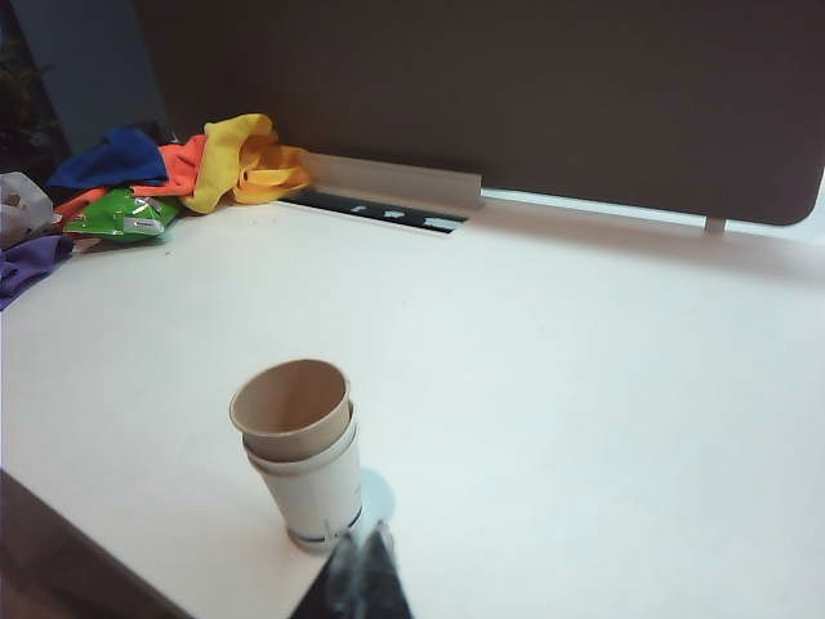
distance camera to the white cup located at column 316, row 490	37.2 centimeters
distance camera to the tan-brown cup located at column 290, row 409	41.4 centimeters
gripper opening for the tan-brown cup located at column 290, row 409	7.3 centimeters
the tan-brown cup located at column 290, row 409 to the white cup located at column 316, row 490 dist	6.6 centimeters
